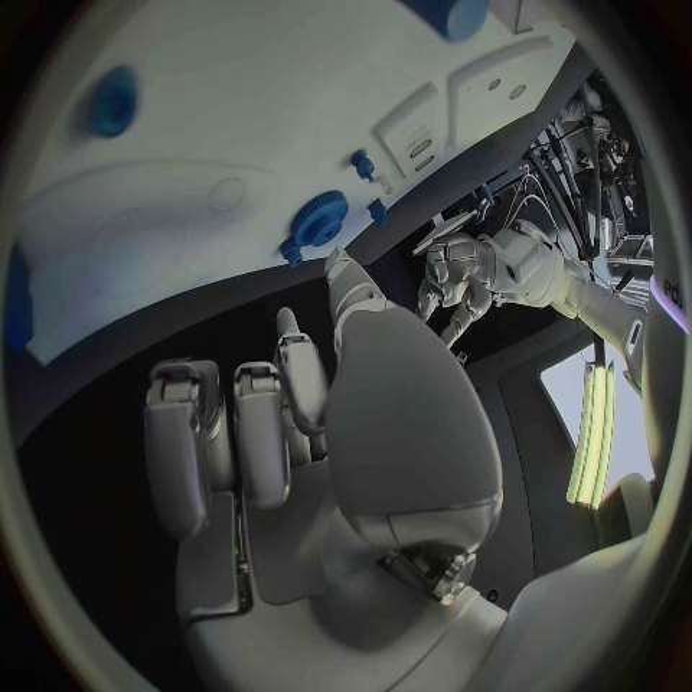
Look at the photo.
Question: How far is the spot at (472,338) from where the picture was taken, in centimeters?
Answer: 262.2 cm

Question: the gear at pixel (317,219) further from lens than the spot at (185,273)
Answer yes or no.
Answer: yes

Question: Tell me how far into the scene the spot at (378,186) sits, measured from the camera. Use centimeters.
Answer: 19.1 cm

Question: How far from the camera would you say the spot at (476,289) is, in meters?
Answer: 0.222 m

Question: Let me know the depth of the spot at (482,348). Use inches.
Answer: 101.8 in

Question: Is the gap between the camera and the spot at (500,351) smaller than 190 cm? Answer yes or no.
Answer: no

